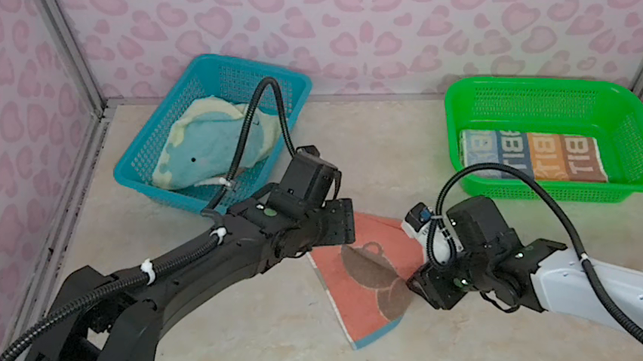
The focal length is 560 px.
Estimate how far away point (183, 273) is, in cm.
52.7
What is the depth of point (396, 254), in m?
0.938
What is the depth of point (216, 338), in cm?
89.7
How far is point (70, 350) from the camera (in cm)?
45.8
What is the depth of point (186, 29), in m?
1.126
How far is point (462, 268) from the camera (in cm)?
77.7
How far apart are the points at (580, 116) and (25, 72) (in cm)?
107.6
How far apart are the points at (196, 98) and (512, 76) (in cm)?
67.0
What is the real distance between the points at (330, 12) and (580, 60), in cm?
54.7
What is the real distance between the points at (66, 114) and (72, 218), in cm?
23.2
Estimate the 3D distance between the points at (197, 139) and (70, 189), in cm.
29.2
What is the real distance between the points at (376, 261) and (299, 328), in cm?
16.6
